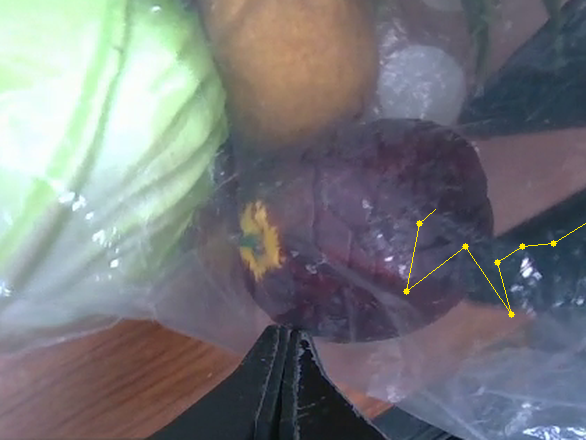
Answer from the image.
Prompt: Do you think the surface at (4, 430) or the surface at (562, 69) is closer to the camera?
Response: The surface at (562, 69)

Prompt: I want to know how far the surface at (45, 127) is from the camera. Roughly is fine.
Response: 0.11 m

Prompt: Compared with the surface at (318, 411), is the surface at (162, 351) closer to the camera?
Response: No

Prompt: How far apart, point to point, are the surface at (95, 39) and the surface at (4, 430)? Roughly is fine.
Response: 0.14 m

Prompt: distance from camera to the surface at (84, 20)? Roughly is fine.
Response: 0.11 m

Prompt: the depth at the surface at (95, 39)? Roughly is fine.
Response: 0.11 m

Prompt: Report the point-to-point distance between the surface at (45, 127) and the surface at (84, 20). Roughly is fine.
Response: 0.02 m

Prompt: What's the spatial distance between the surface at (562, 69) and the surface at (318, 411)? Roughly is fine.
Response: 0.11 m

